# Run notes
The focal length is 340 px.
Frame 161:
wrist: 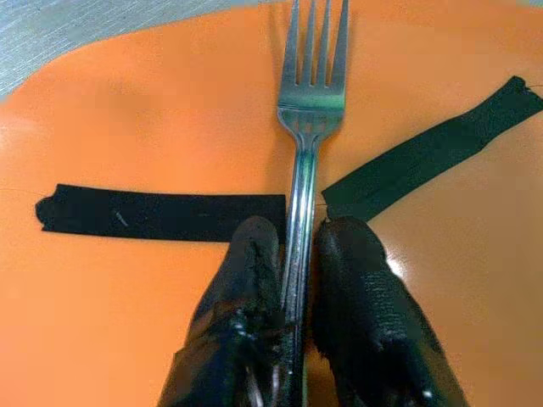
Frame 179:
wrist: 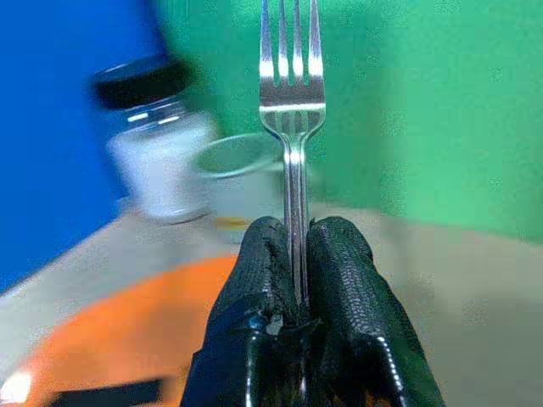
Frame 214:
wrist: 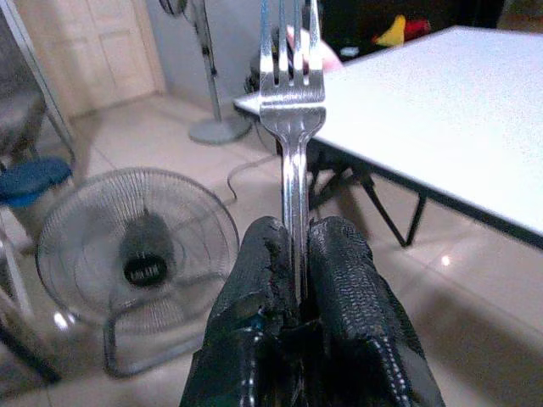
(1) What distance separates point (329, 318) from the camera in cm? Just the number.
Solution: 6
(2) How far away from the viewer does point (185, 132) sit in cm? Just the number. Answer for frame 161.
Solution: 13
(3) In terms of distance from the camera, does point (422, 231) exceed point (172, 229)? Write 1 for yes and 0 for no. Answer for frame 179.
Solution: 0
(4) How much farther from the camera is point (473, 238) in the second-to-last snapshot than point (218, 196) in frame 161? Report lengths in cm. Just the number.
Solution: 18
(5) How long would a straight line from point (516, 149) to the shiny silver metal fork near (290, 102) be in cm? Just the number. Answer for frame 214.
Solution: 38
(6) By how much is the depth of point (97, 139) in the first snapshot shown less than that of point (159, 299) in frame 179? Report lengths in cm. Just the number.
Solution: 16
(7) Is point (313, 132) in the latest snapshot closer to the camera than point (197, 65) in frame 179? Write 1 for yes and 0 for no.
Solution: 1
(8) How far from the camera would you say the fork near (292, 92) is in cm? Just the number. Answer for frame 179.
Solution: 12
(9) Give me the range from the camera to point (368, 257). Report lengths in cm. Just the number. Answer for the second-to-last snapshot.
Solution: 8
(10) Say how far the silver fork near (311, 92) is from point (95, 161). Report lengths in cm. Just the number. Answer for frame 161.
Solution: 8
